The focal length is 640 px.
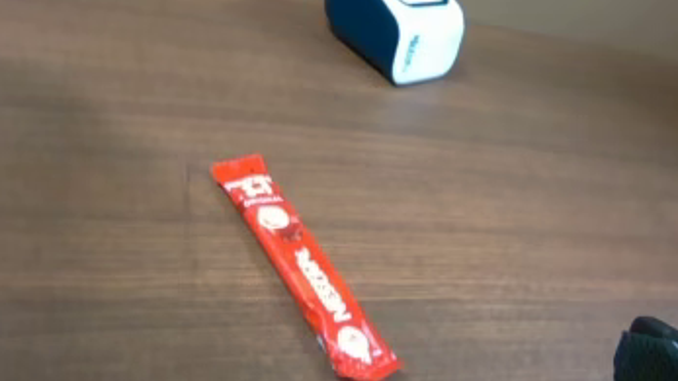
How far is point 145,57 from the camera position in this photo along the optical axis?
1.472ft

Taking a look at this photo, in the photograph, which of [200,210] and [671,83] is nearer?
[200,210]

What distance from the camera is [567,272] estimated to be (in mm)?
419

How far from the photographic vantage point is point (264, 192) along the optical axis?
36.7cm

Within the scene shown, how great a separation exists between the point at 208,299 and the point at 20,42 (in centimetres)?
24.1

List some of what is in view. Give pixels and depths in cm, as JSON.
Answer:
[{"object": "red stick", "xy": [303, 294], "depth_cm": 31.9}, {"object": "scanner", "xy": [395, 6], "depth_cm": 50.8}]

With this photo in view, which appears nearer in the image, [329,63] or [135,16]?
[135,16]

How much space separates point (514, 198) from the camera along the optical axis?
0.467 metres

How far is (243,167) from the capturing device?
0.383m

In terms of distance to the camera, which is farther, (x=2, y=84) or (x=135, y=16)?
(x=135, y=16)

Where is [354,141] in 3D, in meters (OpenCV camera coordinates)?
(0.010, -0.036, 0.455)

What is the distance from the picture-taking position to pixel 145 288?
11.79 inches

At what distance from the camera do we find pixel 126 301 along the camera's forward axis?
0.953ft

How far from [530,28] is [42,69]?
558 mm

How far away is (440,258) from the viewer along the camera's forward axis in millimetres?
388

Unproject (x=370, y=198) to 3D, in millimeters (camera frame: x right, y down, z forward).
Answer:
(19, 4, 410)

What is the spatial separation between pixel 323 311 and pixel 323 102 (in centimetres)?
20.9

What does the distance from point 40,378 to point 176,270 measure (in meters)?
0.081
